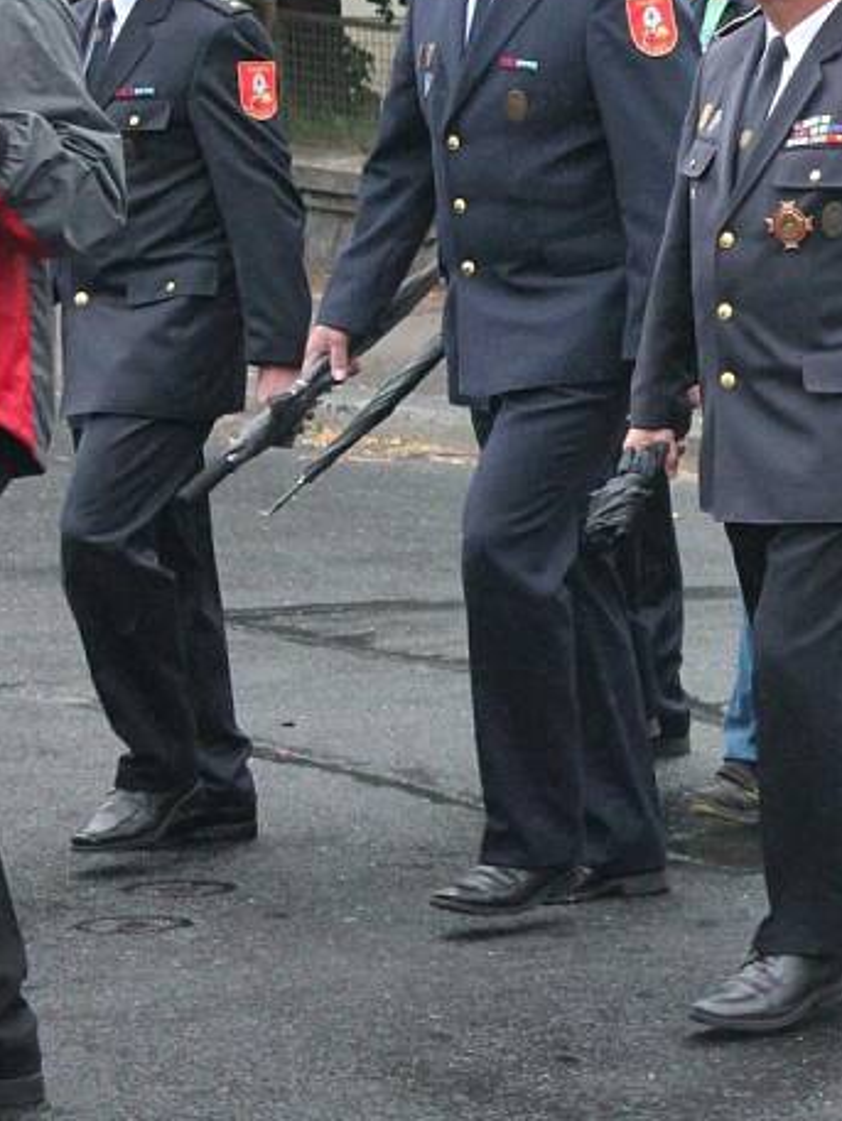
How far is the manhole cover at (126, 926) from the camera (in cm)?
665.2
